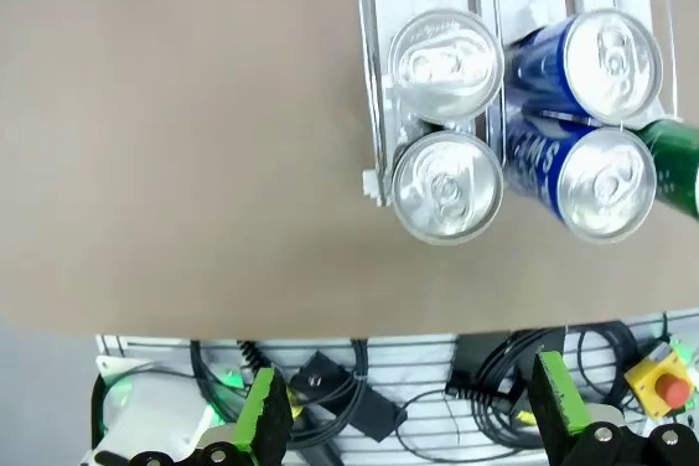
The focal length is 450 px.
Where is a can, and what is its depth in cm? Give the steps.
Position in the image: (448, 180)
Endpoints: (447, 130), (447, 244)
Apparent span = 244 - 130 = 114 px
Physical span ≈ 5.4 cm
Depth = focal length × physical span / apparent span = 450 × 5.4 / 114 = 21.3 cm
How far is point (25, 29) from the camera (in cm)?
29.4
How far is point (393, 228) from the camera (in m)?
0.345
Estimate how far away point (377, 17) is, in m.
0.284
